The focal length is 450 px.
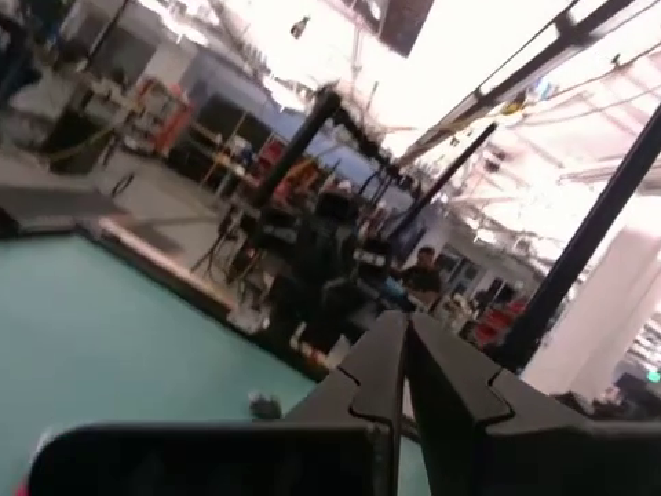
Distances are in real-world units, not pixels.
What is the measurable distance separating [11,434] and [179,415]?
0.507 ft

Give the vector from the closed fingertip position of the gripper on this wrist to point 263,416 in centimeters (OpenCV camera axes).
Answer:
(-10.1, 18.9, 45.0)

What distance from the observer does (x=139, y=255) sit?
800 mm

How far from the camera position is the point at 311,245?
62.1 centimetres

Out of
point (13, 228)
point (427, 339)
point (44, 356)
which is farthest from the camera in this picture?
point (13, 228)

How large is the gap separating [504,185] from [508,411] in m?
4.742

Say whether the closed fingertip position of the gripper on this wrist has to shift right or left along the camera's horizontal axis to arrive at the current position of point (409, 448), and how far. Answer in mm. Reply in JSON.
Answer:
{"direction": "right", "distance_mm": 115}

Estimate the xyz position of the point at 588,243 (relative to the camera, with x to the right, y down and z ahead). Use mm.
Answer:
(429, -8, 705)

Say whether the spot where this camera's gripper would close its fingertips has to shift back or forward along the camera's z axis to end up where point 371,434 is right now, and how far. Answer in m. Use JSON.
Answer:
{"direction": "back", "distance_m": 0.074}

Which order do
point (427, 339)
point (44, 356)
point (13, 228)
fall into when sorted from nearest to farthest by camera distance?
point (427, 339), point (44, 356), point (13, 228)

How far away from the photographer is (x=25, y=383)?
39.9 centimetres

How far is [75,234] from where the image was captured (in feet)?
2.467

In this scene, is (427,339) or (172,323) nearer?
(427,339)

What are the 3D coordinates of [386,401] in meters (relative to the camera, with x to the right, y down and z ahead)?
(0.008, 0.022, 0.062)

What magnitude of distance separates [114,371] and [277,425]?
51.3 centimetres

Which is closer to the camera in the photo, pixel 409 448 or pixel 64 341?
pixel 64 341

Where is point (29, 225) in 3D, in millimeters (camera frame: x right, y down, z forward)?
(-430, -32, 672)

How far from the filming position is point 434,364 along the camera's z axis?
0.256 feet

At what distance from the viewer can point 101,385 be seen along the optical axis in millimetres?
451

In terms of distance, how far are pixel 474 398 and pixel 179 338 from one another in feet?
2.050

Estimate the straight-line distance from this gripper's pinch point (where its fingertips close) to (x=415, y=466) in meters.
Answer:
0.666

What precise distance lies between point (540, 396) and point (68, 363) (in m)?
0.494

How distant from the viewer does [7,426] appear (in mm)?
351

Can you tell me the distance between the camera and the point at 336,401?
63 millimetres

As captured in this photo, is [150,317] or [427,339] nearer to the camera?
[427,339]

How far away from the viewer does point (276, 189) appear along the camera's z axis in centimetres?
113.7

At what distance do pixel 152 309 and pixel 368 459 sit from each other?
68.9cm
